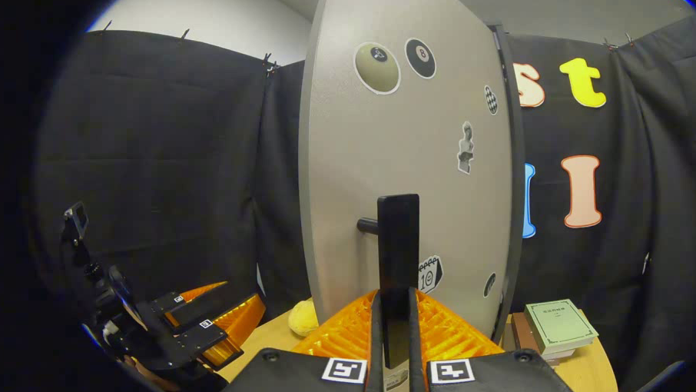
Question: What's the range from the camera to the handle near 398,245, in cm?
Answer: Around 12.8 cm

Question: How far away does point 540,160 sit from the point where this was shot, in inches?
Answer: Around 25.9 in

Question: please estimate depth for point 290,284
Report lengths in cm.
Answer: Around 110.6 cm

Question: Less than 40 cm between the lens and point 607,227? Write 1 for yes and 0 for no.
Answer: 0

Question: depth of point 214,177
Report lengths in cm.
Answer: Around 98.9 cm

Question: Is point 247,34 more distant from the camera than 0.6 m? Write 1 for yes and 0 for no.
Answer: 1

